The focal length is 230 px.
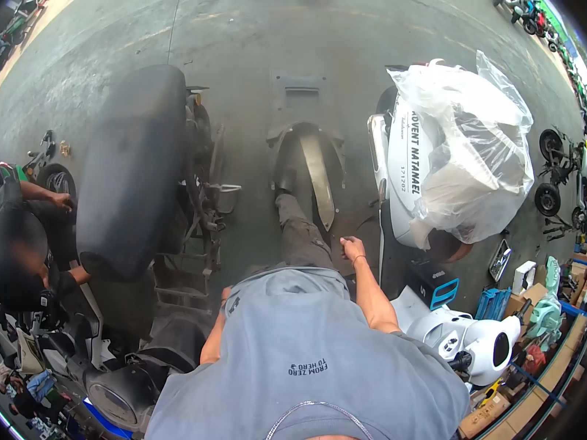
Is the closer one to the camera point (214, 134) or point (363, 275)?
point (363, 275)

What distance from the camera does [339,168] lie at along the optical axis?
140.1 cm

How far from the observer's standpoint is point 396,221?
3.394ft

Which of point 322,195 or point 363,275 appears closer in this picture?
point 363,275

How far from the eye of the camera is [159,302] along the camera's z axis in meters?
1.047

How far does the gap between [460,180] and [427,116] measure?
245 millimetres

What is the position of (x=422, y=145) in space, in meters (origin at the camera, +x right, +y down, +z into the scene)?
(0.482, -0.274, 0.708)

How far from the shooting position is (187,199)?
83.3 centimetres

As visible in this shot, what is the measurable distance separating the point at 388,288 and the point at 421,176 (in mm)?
726

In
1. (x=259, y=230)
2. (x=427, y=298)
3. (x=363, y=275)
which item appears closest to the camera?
(x=363, y=275)

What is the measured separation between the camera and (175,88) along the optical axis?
1.614ft

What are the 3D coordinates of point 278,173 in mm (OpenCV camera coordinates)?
(-86, -270, 1296)

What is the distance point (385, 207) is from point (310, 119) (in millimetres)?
744

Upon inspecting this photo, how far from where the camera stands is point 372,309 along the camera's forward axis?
467 millimetres

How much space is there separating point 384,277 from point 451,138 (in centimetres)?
89.1

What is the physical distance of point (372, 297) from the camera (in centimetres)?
49.8

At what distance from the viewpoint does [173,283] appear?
1.157 m

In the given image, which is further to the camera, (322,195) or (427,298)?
(322,195)

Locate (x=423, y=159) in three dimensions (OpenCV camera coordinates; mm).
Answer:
(484, -220, 719)

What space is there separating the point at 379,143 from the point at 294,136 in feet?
1.702

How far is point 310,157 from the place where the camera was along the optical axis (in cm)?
136.1

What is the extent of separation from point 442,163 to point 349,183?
0.900 m

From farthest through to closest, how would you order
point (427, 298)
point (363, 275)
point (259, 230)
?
1. point (259, 230)
2. point (427, 298)
3. point (363, 275)
